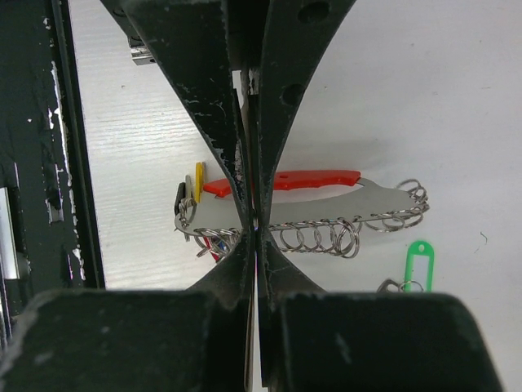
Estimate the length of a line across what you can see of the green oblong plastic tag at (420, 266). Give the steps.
Physical size ≈ 2.2 cm
Edges: (406, 265), (432, 267)
Size in the image = √((432 − 406)² + (267 − 265)²) = 26 px
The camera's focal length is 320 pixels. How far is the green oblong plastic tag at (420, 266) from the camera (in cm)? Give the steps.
Distance from the camera = focal length × physical size / size in the image = 320 × 2.2 / 26 = 27.1 cm
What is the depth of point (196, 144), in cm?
24.7
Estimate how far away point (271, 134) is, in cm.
11.5
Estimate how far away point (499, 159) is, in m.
0.259
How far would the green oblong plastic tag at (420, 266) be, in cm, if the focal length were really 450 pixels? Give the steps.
Distance from the camera = focal length × physical size / size in the image = 450 × 2.2 / 26 = 38.1 cm
